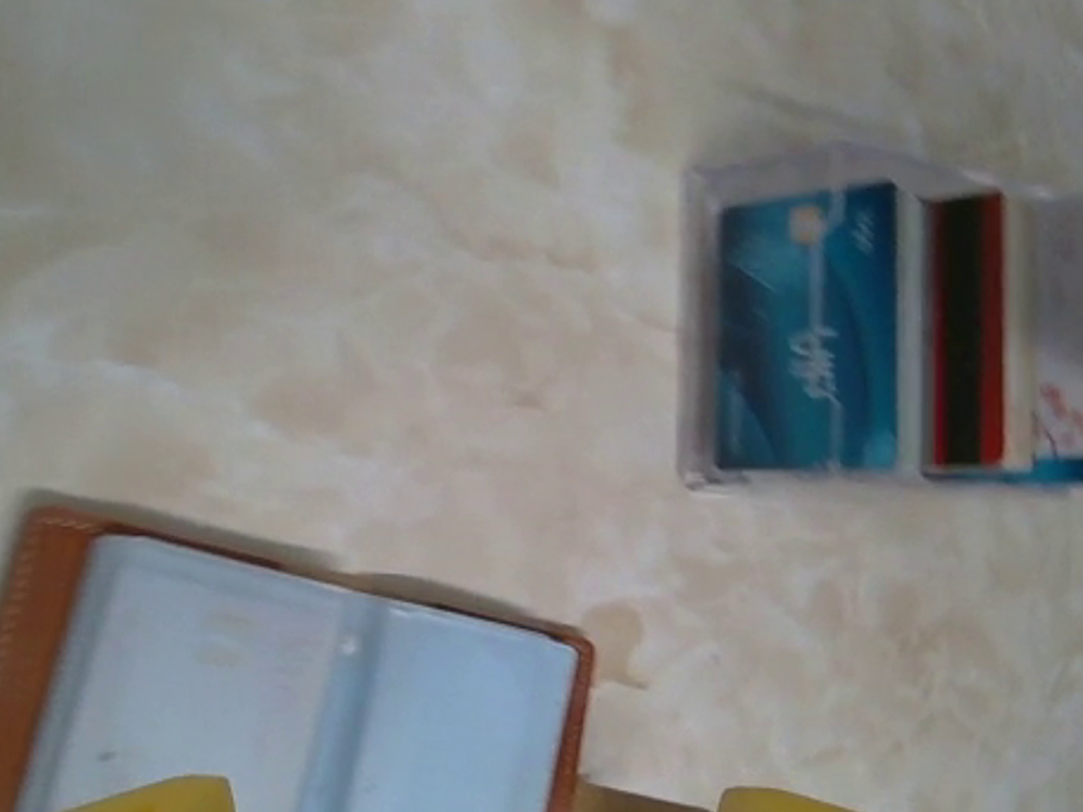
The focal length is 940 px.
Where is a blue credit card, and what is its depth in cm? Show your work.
Location: (805, 394)
Edges: (805, 196), (805, 467)
Size in pixels = 467 - 196 = 271 px
Actual size ≈ 8.4 cm
Depth = focal length * actual size / size in pixels = 940 * 8.4 / 271 = 29.1 cm
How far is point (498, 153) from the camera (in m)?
0.270
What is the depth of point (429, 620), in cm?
24.1
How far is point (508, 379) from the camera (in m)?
0.269
